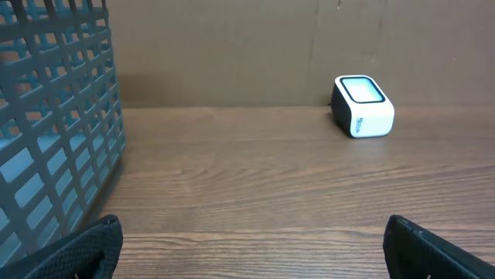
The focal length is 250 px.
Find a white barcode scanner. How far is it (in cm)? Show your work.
Location: (363, 111)
Endpoints: (331, 106), (392, 106)
Apparent span = 392 − 331 = 61 px
Real span ≈ 11.8 cm
Depth = focal length × real span / apparent span = 250 × 11.8 / 61 = 48.4 cm
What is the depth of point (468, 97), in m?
0.62
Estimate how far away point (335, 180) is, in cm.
37.8
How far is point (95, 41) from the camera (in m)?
0.27
